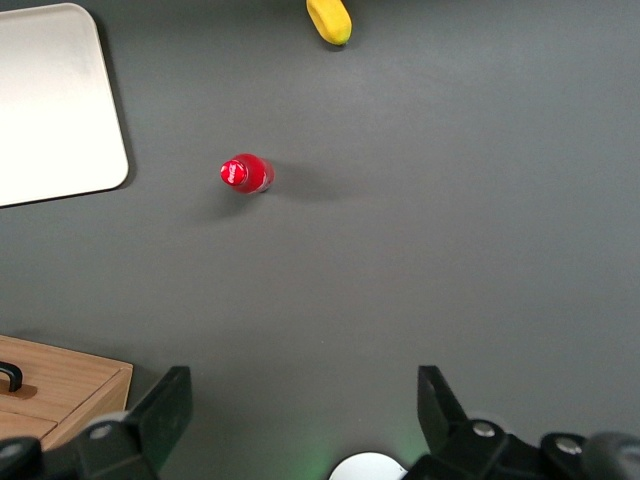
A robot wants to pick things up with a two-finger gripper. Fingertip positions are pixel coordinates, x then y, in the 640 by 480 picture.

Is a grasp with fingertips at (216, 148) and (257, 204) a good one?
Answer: Yes

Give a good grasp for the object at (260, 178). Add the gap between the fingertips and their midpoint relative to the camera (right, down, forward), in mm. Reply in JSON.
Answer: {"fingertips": [[240, 199], [249, 150]], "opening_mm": 60, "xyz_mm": [-97, -80, 470]}

